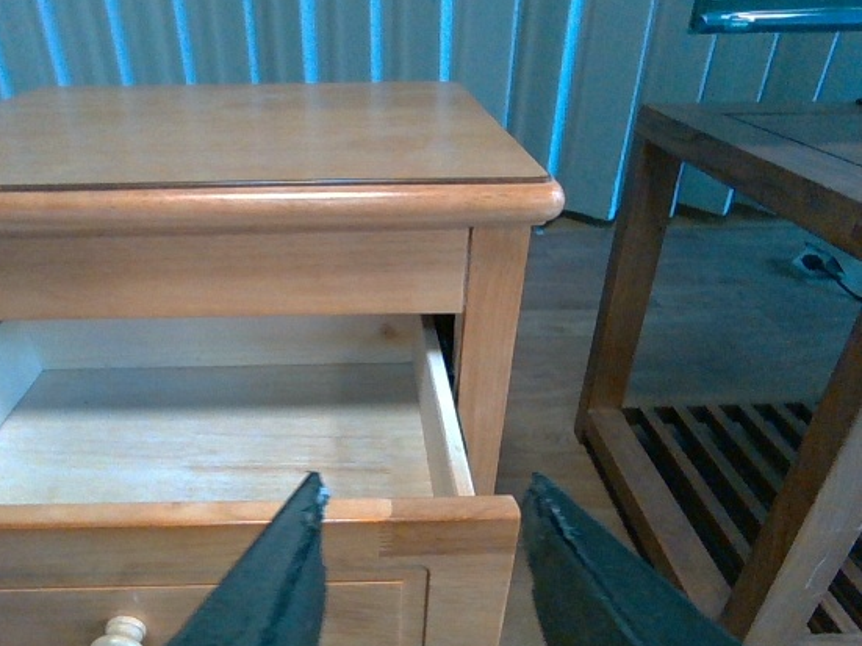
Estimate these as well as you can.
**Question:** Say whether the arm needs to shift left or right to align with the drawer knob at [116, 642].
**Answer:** left

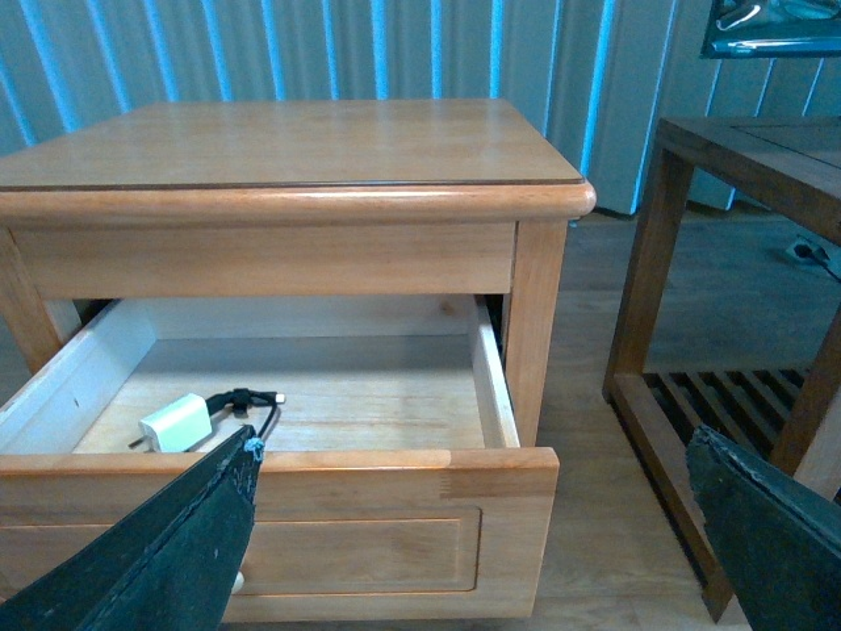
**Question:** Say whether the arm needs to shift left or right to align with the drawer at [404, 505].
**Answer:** left

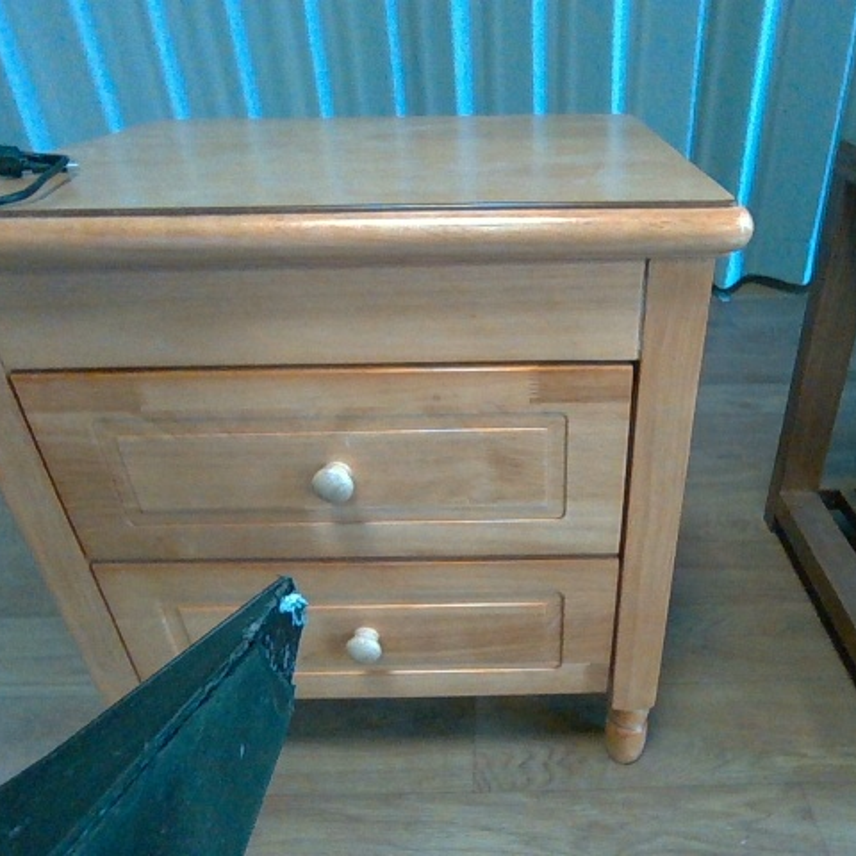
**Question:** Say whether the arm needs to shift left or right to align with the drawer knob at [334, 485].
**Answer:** left

